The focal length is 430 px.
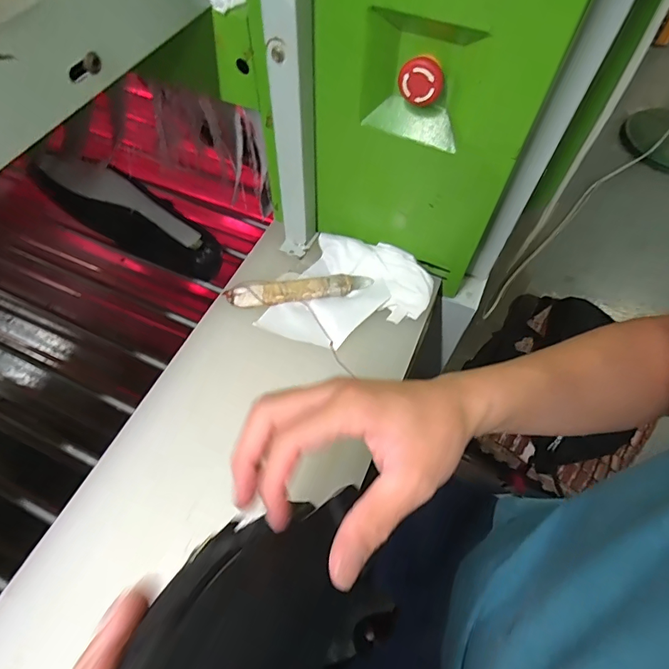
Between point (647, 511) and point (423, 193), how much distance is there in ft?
1.088

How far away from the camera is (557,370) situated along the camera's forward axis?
1.072 ft

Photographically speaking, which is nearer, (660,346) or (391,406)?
(391,406)

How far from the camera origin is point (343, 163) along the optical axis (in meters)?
0.457

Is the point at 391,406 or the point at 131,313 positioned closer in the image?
the point at 391,406

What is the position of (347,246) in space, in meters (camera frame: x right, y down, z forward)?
(0.016, -0.108, 0.531)

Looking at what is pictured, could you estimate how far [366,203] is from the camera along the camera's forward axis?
1.606ft

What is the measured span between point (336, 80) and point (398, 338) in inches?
10.29

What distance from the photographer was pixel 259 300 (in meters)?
0.500

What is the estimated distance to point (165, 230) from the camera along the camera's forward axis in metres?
0.584

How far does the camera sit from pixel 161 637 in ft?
0.537

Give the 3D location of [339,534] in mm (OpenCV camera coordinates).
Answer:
(3, 106, 230)

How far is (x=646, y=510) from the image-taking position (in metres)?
0.247

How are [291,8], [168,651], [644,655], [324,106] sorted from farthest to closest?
[324,106] → [291,8] → [644,655] → [168,651]

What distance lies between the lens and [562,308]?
2.413ft

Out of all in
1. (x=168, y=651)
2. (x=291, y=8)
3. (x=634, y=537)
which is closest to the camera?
(x=168, y=651)

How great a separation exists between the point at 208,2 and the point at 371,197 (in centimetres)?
22.9

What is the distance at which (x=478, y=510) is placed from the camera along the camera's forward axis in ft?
1.683

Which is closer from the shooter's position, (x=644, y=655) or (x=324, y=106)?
(x=644, y=655)

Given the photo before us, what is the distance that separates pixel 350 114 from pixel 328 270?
0.603ft

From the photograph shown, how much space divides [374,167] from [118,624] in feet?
1.374

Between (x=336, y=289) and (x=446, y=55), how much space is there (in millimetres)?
252

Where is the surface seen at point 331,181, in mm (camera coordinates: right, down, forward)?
(-4, -170, 480)
